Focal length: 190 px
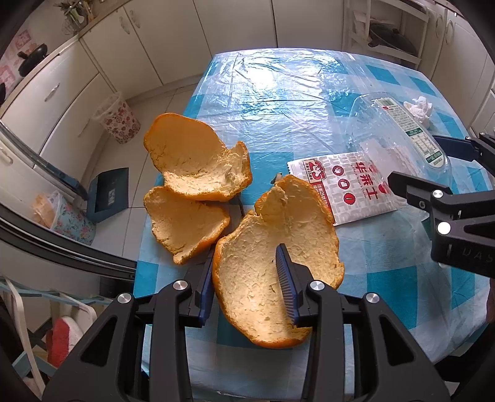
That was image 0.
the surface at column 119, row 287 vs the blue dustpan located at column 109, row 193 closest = the surface at column 119, row 287
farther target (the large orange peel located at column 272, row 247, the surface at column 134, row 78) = the surface at column 134, row 78
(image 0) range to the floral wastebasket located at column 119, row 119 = 77.9 centimeters
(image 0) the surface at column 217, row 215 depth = 13.9 centimeters
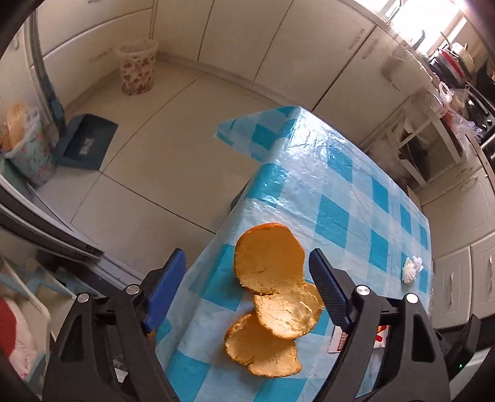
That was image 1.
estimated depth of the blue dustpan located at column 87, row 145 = 54.8 centimeters
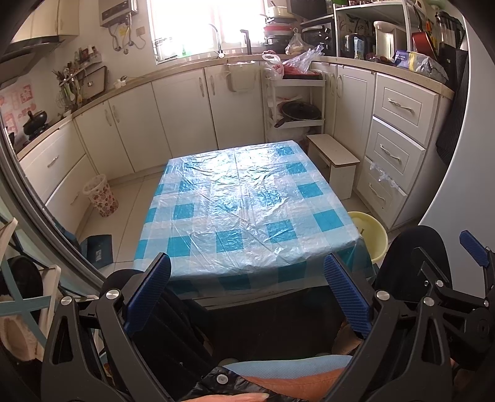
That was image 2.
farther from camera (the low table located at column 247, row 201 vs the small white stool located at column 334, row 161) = the small white stool
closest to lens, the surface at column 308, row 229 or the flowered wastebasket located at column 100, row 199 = the surface at column 308, row 229
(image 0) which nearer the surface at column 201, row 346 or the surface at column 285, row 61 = the surface at column 201, row 346
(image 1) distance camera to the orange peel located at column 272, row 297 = 15.4 centimeters
